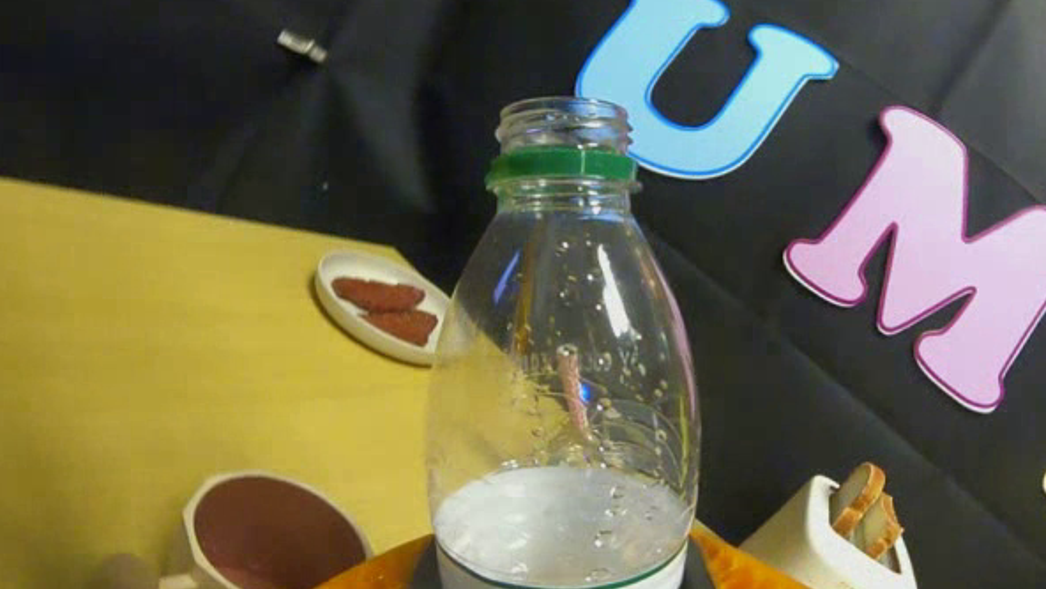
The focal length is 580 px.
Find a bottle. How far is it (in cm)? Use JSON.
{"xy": [564, 444], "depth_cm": 10.1}
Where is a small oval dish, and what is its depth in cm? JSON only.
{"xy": [380, 303], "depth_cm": 64.6}
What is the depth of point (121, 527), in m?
0.215
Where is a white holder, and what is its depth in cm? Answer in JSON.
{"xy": [838, 542], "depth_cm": 32.3}
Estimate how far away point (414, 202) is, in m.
0.888
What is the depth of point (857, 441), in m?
0.596
